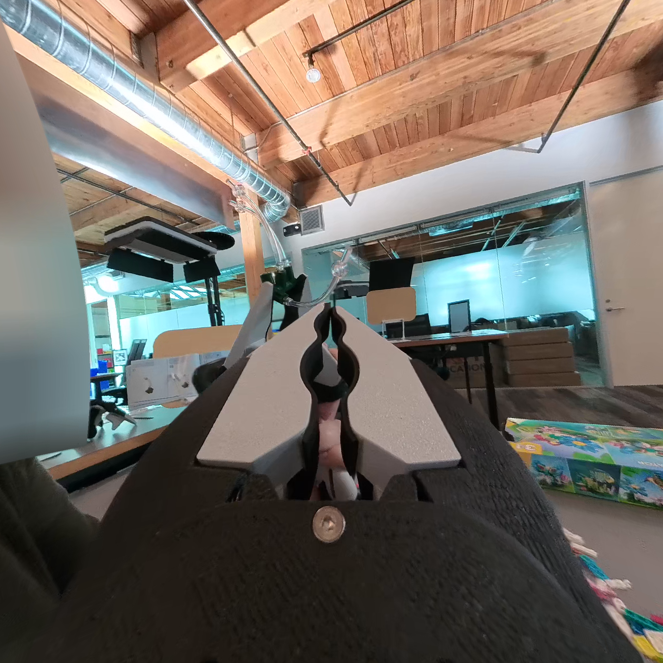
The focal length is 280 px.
Comparing how far point 345,76 and the lego box at 588,462 are from the camera, the nearer is the lego box at 588,462.
The photo places point 521,349 at a depth of 3.59 meters.
The grey tabletop at 581,531 appears at a camera distance of 0.39 meters.
The camera sees point 499,102 at a depth of 3.24 meters.
The range from the camera to point 419,258 is 4.00 meters.
The distance from the camera to point 621,209 is 3.17 meters.
